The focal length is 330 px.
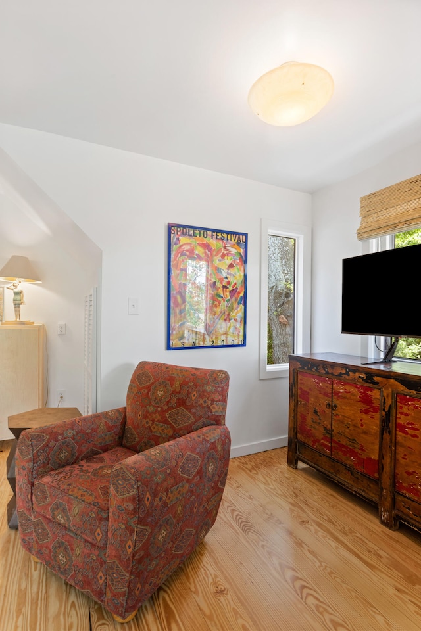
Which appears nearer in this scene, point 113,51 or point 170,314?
point 113,51

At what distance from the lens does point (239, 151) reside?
237cm

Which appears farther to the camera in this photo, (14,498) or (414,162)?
(414,162)

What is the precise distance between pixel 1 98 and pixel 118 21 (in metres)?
0.92

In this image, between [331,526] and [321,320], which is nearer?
[331,526]

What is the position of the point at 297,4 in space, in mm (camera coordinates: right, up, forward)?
(331, 1193, 1247)

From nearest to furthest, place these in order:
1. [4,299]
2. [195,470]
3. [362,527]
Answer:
[195,470] → [362,527] → [4,299]

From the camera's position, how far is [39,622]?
1.26 metres

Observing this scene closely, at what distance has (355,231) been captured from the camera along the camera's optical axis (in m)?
2.74

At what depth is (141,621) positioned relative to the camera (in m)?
1.27

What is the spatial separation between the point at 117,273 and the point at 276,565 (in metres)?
1.98

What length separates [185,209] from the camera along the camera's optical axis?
261 cm

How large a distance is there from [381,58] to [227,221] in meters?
1.48

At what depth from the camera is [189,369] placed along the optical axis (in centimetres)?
192

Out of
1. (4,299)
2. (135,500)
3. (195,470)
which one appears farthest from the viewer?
(4,299)

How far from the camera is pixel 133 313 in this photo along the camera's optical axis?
242cm

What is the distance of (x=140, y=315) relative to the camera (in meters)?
2.45

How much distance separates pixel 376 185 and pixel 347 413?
1.76 metres

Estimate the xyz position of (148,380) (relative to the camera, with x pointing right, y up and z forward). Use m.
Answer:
(-0.37, -0.39, 1.95)

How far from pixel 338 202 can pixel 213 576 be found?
9.36 feet

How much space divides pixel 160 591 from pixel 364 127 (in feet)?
8.99

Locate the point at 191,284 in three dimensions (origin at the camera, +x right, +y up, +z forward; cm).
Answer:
(-16, 25, 262)

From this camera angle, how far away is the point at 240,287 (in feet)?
9.27
